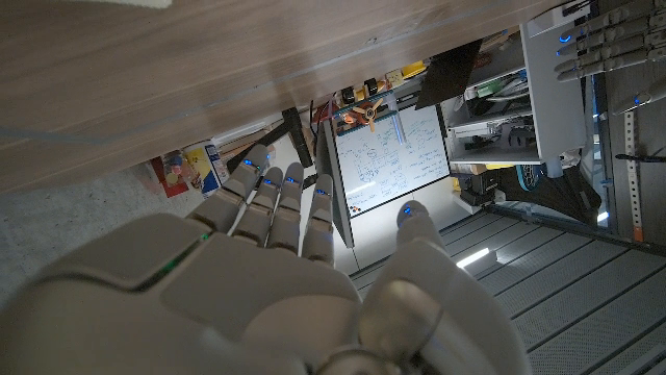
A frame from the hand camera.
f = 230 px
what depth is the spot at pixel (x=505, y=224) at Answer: 254.9 cm.
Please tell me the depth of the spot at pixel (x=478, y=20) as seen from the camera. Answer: 47.6 cm.
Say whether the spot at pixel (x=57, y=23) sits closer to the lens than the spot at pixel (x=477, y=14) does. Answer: Yes.
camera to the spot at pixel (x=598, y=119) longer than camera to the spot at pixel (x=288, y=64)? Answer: Yes.
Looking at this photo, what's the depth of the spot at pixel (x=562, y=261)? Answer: 184.4 cm.
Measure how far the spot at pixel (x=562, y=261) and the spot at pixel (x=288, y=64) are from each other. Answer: 254.8 cm.
